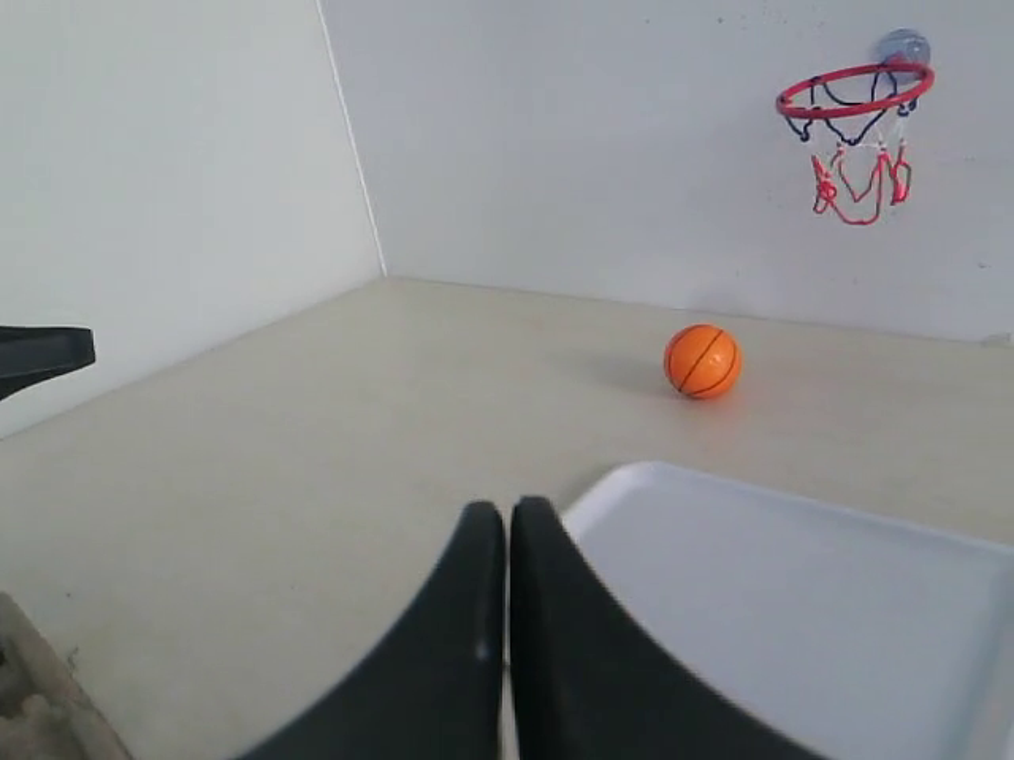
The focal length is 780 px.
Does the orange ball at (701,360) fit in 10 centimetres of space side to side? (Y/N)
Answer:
Y
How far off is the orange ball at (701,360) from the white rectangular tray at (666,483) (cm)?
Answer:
11.1
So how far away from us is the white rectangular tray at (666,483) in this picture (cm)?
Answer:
53.2
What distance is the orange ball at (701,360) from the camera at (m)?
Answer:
0.594
